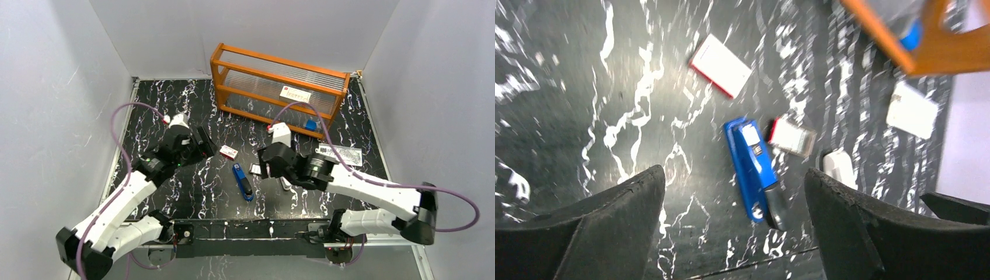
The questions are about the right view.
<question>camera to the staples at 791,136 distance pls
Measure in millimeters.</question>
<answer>approximately 375 mm</answer>
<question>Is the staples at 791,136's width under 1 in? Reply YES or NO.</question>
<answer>NO</answer>
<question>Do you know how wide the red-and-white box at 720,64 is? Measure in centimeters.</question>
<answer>approximately 4.5 cm</answer>
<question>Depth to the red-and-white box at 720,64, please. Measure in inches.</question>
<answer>approximately 11.6 in</answer>
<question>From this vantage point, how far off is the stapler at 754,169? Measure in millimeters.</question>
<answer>approximately 306 mm</answer>
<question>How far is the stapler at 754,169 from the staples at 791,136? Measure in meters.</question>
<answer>approximately 0.100 m</answer>
